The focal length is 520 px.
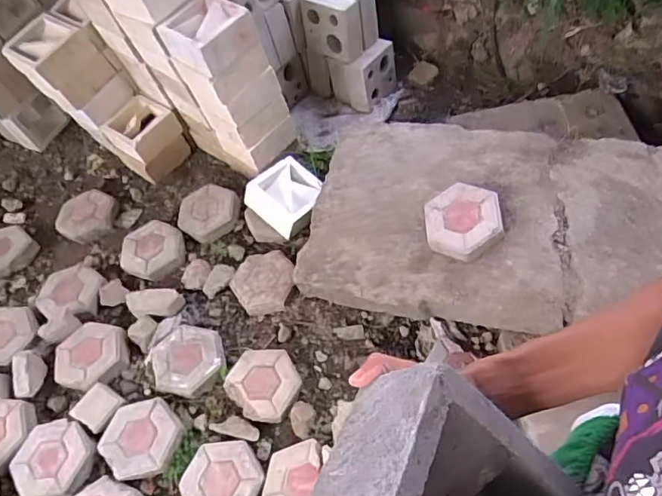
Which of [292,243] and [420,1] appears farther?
[420,1]

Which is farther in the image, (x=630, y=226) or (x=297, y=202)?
(x=297, y=202)

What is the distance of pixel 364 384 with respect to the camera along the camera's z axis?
0.443 metres

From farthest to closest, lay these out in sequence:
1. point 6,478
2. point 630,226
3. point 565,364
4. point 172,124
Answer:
point 172,124 → point 6,478 → point 630,226 → point 565,364

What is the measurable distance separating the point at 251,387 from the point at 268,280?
13.30 inches

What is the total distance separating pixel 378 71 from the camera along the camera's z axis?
1933 mm

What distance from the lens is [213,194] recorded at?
1.827m

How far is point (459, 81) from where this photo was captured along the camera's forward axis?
196.3cm

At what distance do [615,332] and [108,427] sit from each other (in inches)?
54.09

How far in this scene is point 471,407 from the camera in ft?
1.257

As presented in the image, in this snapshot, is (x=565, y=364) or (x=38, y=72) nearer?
(x=565, y=364)

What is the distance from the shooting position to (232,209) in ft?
5.884

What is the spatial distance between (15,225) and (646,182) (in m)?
1.988

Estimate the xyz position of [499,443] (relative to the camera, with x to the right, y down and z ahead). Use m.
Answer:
(0.129, 0.150, 0.387)

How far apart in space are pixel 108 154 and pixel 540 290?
164.0cm

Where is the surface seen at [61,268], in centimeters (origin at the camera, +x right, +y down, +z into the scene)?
(-90.1, 7.2, 185.1)

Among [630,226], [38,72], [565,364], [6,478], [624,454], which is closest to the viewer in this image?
[624,454]

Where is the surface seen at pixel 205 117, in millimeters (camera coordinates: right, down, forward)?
(-399, -422, 1745)

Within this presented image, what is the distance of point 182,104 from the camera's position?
179.0 cm

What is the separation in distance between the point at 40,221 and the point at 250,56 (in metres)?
1.004

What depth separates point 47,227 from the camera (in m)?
1.946

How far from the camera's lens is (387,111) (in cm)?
197.1

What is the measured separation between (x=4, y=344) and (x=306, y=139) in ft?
3.709
